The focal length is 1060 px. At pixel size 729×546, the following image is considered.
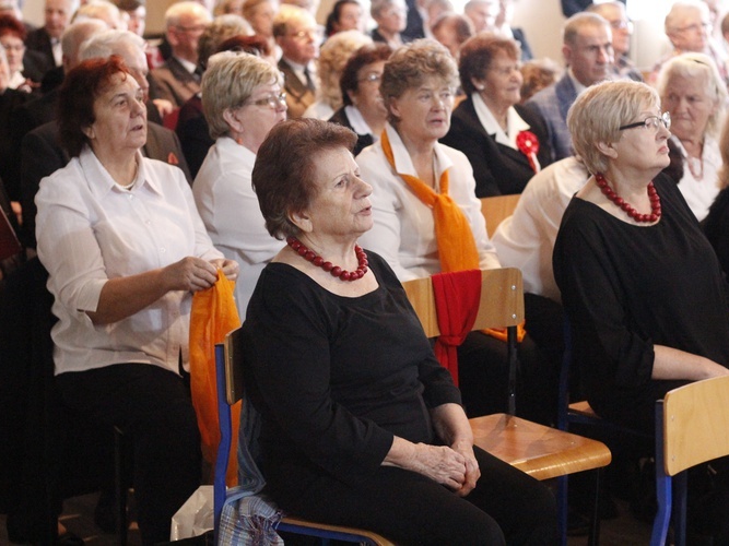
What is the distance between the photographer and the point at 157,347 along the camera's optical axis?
2.85m

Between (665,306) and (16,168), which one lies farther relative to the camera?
(16,168)

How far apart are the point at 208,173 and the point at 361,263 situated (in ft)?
3.67

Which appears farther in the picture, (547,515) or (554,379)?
(554,379)

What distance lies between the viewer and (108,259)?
2.82 m

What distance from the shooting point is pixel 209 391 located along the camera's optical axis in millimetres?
2635

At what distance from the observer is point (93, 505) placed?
11.5 ft

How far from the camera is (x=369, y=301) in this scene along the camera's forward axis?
88.0 inches

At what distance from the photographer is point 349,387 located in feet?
7.11

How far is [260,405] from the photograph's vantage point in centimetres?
217

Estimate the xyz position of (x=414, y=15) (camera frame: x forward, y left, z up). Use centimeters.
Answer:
(869, -41, 212)

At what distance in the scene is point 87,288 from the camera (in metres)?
2.69

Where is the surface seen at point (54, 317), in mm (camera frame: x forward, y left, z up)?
(2906, 854, -122)

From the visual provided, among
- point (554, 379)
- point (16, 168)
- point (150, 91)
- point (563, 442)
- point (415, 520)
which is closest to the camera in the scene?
point (415, 520)

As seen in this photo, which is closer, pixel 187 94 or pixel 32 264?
pixel 32 264

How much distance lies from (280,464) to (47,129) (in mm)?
1578

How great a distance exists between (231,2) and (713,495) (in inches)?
218

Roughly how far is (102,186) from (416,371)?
1091 millimetres

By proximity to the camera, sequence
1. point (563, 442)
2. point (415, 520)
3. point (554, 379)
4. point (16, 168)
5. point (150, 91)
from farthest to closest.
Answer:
1. point (150, 91)
2. point (16, 168)
3. point (554, 379)
4. point (563, 442)
5. point (415, 520)

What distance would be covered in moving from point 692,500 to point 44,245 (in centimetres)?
191

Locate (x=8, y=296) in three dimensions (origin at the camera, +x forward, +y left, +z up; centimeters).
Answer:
(284, 96, -6)

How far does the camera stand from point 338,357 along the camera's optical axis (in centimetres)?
215

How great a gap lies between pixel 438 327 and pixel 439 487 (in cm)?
69
